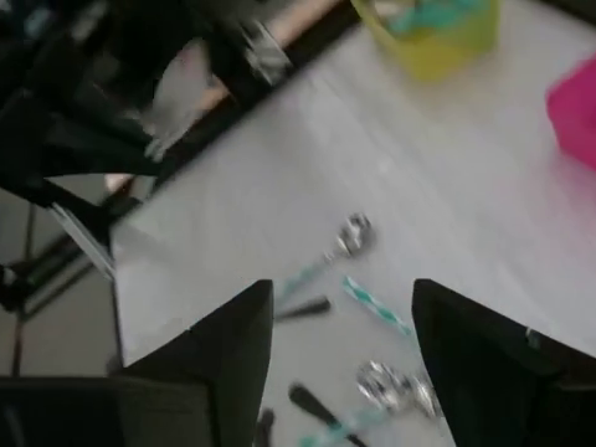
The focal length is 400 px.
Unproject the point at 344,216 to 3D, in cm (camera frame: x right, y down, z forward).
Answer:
(5.7, -0.8, 49.3)

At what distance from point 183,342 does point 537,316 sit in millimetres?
362

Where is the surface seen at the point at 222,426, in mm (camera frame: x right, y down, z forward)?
(-12, 32, 64)

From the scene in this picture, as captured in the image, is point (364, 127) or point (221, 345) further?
point (364, 127)

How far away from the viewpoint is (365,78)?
58.2 centimetres

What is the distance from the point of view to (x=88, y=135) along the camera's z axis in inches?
8.46

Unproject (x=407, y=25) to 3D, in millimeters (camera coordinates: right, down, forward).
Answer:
(137, -247, 497)

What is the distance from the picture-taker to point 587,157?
0.362m

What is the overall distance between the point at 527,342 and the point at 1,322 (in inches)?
121.76

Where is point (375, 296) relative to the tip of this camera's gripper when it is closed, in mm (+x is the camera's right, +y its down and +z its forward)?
(71, 58, 318)

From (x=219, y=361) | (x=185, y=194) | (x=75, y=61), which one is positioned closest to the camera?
(x=219, y=361)

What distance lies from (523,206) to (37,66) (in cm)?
40.6

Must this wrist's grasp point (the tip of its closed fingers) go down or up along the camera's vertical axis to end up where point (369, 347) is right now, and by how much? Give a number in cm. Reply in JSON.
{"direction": "down", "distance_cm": 10.6}

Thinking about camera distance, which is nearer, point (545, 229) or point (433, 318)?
point (433, 318)

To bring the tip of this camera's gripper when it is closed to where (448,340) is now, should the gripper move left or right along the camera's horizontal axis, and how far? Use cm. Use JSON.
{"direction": "right", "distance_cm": 2.0}

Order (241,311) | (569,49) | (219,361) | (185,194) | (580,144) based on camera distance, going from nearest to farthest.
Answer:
(219,361) → (241,311) → (580,144) → (569,49) → (185,194)

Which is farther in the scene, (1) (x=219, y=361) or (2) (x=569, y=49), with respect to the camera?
(2) (x=569, y=49)

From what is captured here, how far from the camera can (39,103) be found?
202 mm

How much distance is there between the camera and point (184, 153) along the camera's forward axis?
2.281ft

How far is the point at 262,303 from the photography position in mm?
88

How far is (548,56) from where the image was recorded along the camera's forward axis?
0.448m

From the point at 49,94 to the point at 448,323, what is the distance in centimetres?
22.3

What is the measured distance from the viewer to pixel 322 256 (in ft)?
1.583

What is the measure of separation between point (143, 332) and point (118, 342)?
0.050m

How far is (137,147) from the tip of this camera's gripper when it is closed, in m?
0.165

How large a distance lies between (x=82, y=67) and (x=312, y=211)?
0.339m

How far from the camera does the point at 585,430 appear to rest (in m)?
0.049
